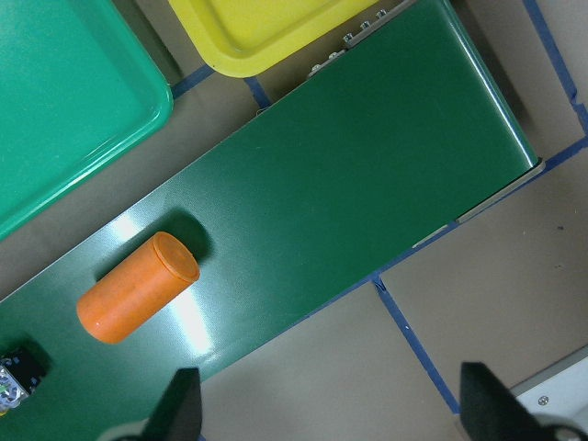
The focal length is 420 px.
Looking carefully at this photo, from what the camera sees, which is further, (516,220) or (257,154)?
(516,220)

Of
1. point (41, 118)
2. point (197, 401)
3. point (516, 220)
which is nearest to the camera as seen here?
point (197, 401)

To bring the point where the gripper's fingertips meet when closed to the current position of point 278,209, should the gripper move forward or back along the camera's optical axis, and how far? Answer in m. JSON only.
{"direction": "forward", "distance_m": 0.165}

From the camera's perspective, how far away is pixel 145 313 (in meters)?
0.317

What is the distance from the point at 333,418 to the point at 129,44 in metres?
0.401

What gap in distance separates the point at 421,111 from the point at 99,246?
26.5 centimetres

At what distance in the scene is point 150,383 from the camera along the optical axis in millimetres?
352

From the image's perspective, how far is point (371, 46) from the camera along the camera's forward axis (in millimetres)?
301

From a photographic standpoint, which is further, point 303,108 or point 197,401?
point 303,108

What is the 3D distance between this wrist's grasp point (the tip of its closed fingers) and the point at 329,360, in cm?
28.0

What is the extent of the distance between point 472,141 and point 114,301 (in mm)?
288

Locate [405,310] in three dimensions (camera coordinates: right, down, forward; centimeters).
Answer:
(10.4, 9.0, 41.7)

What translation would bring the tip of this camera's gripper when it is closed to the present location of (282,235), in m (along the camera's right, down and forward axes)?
(-0.024, -0.046, 0.169)

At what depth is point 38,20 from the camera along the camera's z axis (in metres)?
0.352

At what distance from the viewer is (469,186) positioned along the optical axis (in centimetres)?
32.1

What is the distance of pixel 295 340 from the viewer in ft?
1.379

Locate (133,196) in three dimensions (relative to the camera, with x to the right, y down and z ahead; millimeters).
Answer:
(-151, -20, 387)

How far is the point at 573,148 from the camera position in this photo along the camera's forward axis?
38.7cm

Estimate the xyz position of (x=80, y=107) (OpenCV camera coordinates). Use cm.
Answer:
(-19.0, -9.5, 36.8)

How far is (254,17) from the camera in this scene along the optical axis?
356mm

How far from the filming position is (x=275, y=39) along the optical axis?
1.138ft

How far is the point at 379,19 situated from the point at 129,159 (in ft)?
0.789

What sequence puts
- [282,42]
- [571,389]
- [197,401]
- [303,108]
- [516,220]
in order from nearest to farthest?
[197,401] < [303,108] < [282,42] < [516,220] < [571,389]

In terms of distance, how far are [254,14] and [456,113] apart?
18.4cm

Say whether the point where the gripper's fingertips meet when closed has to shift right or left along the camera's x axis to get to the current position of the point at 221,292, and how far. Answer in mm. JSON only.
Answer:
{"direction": "left", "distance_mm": 72}

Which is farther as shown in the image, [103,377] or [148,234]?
[103,377]

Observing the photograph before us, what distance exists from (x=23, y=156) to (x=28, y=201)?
4.0 centimetres
